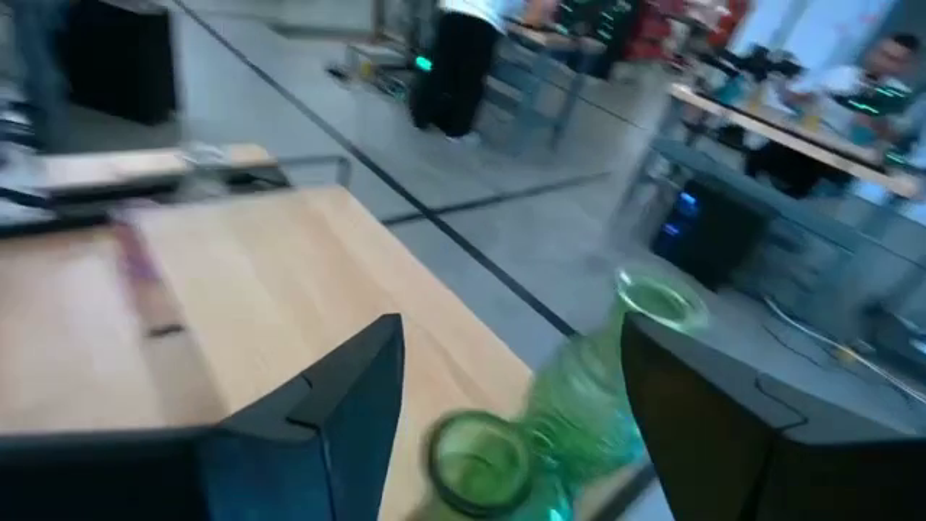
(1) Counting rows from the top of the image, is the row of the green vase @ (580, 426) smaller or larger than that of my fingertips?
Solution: larger
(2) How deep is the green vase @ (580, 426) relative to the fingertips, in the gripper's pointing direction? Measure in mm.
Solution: approx. 107 mm
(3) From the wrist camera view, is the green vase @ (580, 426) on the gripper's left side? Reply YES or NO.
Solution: NO
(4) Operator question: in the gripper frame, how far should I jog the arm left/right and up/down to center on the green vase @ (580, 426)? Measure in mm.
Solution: 52 mm right, then 114 mm down
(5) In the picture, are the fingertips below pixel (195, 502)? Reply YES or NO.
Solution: NO
